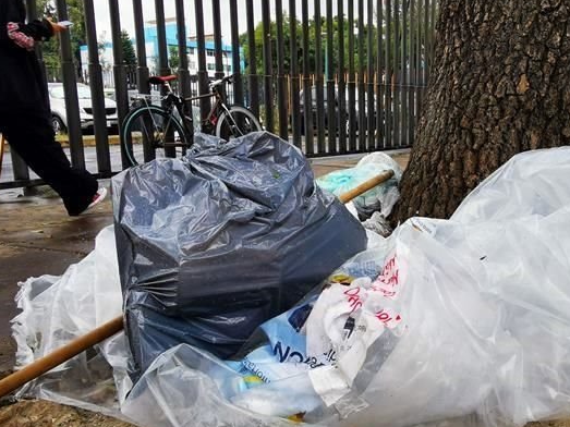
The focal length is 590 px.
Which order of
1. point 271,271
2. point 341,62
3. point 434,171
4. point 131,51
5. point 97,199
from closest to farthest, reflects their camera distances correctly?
point 271,271, point 434,171, point 97,199, point 341,62, point 131,51

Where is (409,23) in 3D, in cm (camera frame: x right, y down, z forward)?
(158, -240, 739)

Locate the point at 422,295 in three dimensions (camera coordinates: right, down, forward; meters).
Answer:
(0.30, 0.18, 1.24)

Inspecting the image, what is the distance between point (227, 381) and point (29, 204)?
3.37 metres

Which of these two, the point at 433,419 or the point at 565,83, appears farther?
the point at 565,83

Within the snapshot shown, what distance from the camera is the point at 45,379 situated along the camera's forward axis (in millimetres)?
1623

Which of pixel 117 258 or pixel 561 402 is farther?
pixel 117 258

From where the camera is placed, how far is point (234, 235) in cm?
150

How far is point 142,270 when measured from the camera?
148 cm

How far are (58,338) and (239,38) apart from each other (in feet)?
13.7

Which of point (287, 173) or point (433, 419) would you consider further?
point (287, 173)

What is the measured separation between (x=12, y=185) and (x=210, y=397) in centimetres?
351

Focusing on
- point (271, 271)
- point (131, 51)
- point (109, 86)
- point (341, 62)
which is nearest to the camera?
point (271, 271)

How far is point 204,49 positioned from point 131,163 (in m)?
1.13

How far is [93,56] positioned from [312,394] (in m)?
3.73

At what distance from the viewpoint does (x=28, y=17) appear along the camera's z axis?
403 centimetres

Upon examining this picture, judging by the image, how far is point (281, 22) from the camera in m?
5.58

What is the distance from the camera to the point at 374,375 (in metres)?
1.18

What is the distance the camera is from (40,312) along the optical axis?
187cm

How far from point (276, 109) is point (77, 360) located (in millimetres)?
4814

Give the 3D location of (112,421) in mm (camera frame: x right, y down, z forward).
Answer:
(-403, 493, 1446)

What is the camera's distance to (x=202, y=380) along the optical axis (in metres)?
1.30

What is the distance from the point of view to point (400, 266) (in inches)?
51.3
